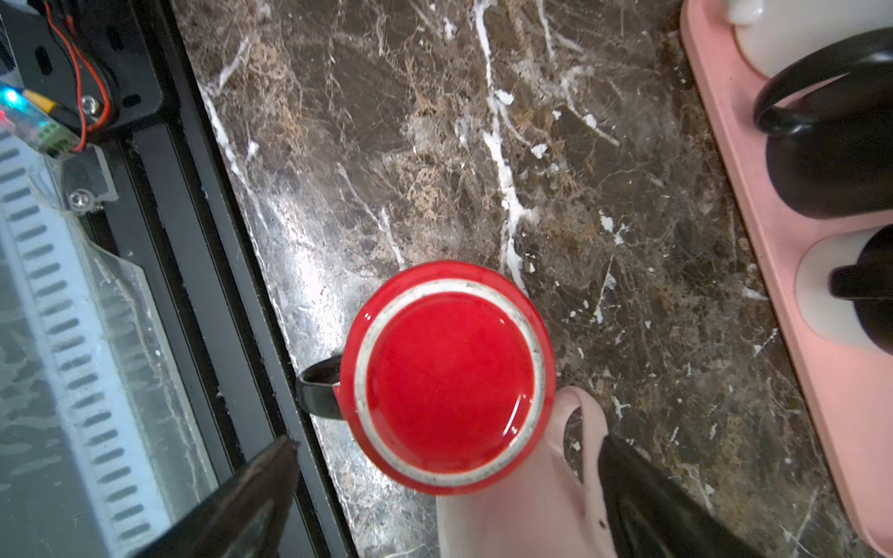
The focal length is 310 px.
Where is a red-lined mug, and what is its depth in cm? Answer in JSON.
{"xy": [438, 384], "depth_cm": 11.2}
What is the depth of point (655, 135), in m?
0.207
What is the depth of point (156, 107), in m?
0.180
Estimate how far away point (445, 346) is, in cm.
11.2
